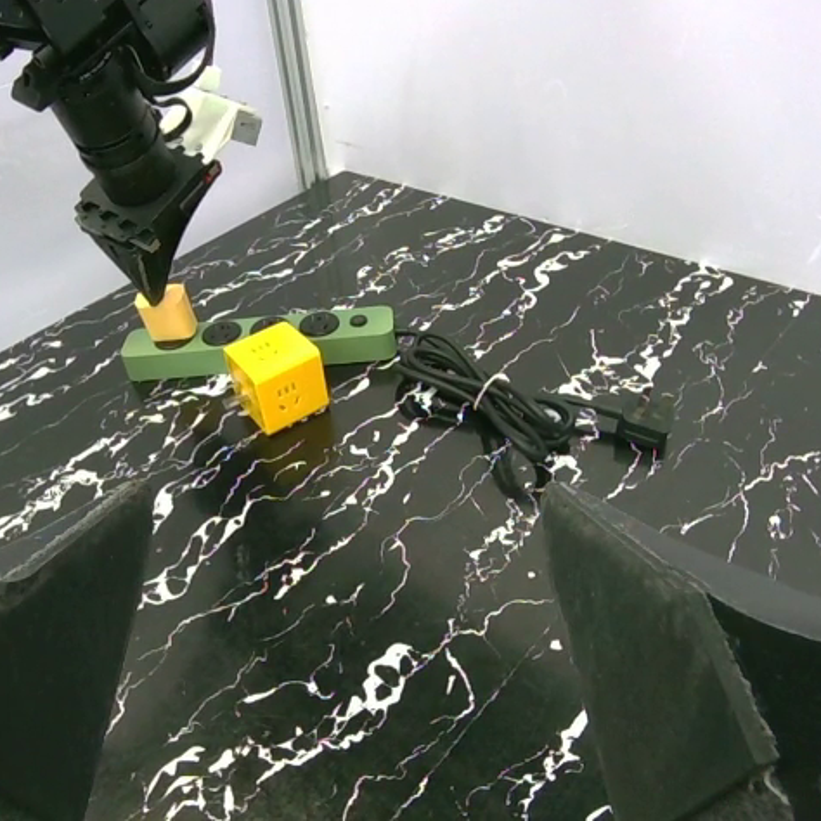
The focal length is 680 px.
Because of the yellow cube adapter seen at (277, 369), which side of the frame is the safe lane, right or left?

Right

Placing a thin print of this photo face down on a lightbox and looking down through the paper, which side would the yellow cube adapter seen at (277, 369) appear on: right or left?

Right

